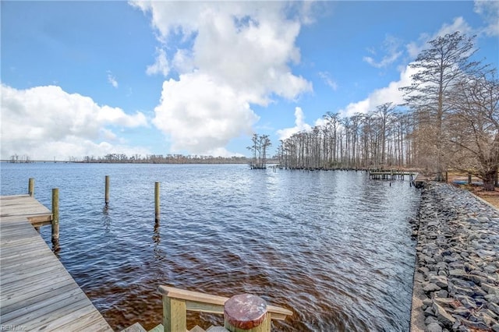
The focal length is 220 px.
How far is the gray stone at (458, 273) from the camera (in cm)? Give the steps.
Edge pixels: (449, 273), (466, 273)
Physical span ~ 34.5 cm
Span in the image = 466 - 449 = 17 px
Distance from the camera = focal length * physical span / span in the image = 220 * 34.5 / 17 = 446.5 cm
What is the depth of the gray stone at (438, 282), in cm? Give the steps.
Edge pixels: (429, 279), (447, 282)
Physical span ~ 37.2 cm
Span in the image = sqrt((447 - 429)**2 + (282 - 279)**2) = 18 px
Distance from the camera = focal length * physical span / span in the image = 220 * 37.2 / 18 = 454.7 cm
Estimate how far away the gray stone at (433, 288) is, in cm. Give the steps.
Edge pixels: (422, 289), (440, 287)
Physical span ~ 33.3 cm
Span in the image = sqrt((440 - 422)**2 + (289 - 287)**2) = 18 px
Distance from the camera = focal length * physical span / span in the image = 220 * 33.3 / 18 = 407.0 cm
